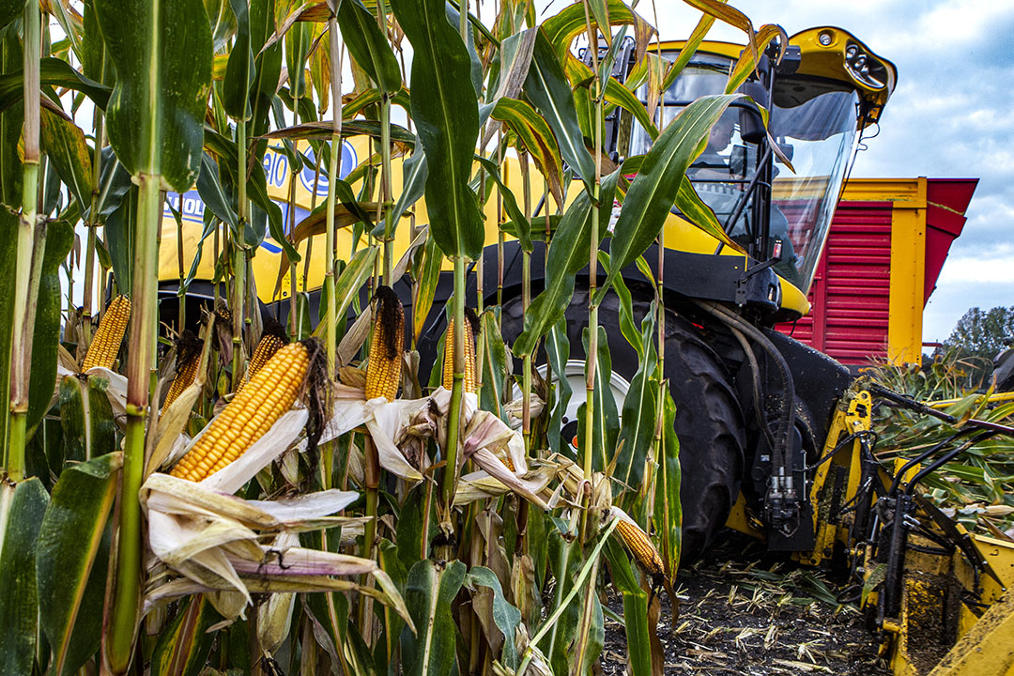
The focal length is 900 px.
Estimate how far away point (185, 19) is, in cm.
179.7
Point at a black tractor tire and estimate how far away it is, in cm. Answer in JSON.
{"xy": [694, 408], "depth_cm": 486.6}
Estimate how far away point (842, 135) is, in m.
6.38
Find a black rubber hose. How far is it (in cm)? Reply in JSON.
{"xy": [778, 362], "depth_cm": 486.8}
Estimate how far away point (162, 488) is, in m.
1.71
